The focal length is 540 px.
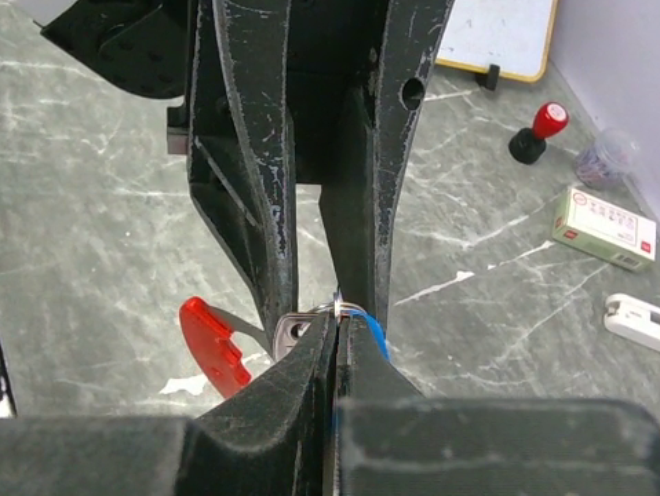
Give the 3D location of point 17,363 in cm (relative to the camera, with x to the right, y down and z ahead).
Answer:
(-24.9, 9.2, 44.3)

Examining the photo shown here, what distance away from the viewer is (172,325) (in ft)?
1.578

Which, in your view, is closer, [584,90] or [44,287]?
[44,287]

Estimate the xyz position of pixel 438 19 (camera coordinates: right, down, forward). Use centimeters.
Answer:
(3.2, -6.7, 15.7)

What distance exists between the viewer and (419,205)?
0.591m

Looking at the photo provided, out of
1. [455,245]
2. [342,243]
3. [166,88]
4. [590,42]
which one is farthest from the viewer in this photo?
[590,42]

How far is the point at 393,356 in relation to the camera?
1.673 feet

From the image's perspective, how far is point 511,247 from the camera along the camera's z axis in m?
0.593

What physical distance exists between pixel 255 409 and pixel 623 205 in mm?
695

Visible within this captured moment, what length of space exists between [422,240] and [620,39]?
1.251 feet

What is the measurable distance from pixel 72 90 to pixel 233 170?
469 millimetres

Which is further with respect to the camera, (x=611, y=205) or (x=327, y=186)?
(x=611, y=205)

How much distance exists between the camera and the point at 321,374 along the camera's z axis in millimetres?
99

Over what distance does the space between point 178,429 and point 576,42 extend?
82.1 centimetres

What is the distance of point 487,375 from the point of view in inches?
20.52

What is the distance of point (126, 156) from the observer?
543 millimetres

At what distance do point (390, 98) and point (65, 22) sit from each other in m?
0.174

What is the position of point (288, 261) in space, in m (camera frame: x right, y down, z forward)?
(-0.012, 0.004, 0.155)

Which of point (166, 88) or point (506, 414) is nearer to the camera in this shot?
point (506, 414)

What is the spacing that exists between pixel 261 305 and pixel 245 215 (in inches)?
1.08

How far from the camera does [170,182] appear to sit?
54.1cm

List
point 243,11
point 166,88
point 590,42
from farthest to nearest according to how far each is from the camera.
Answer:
1. point 590,42
2. point 166,88
3. point 243,11

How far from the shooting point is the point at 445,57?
0.657 m
